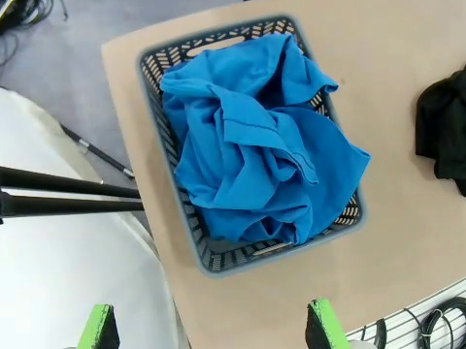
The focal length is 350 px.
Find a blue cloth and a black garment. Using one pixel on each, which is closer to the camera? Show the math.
Blue cloth: at (268, 168), depth ≈ 38.4 cm
Black garment: at (460, 119), depth ≈ 46.9 cm
Depths: 38.4 < 46.9
Closer to the camera: blue cloth
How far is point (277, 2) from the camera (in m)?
0.54
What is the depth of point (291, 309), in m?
0.55
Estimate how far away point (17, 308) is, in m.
0.54
